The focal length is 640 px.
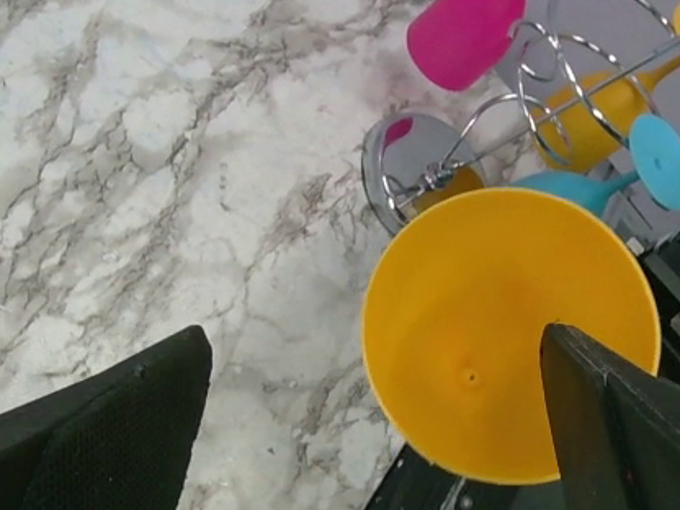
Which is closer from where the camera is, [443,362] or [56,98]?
[443,362]

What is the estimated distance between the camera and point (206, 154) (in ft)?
1.763

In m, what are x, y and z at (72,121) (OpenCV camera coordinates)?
(-0.195, -0.098, 0.491)

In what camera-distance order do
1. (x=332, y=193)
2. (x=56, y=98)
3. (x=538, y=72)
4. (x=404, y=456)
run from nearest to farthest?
(x=56, y=98), (x=404, y=456), (x=332, y=193), (x=538, y=72)

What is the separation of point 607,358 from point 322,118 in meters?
0.522

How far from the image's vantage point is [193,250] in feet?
1.663

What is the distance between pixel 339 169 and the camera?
0.599m

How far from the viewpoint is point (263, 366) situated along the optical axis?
50.6cm

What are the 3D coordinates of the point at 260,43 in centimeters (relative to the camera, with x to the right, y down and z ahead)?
(-7.2, -19.4, 59.9)

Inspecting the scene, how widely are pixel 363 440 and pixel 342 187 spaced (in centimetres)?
22.6

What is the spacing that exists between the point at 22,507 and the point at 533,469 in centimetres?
13.0

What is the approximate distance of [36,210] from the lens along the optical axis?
18.11 inches

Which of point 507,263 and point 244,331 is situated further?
point 244,331

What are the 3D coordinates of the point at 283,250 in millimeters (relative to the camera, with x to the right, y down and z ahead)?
(-46, -3, 545)

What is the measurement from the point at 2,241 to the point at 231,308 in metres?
0.160

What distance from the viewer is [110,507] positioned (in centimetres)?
9.9

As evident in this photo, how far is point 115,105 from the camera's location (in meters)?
0.511

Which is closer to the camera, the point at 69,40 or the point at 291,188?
the point at 69,40

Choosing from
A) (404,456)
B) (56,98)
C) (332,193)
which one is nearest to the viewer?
(56,98)

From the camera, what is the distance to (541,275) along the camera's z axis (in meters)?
0.195

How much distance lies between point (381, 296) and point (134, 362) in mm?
88

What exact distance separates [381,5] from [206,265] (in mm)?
366

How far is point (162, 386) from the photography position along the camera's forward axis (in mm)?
119
